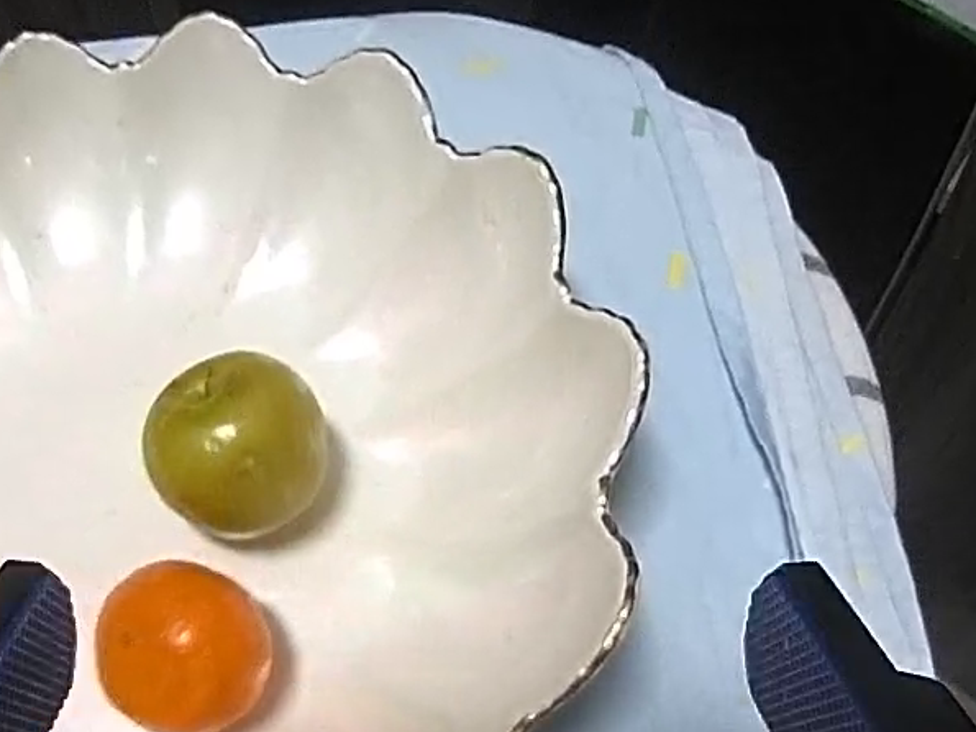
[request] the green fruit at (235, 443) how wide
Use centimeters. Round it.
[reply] About 5 centimeters.
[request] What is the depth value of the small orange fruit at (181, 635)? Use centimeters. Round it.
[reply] Roughly 22 centimeters.
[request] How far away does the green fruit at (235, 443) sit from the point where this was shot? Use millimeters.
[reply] It's about 246 millimeters away.
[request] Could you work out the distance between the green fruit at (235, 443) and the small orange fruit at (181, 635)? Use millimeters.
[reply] roughly 50 millimeters
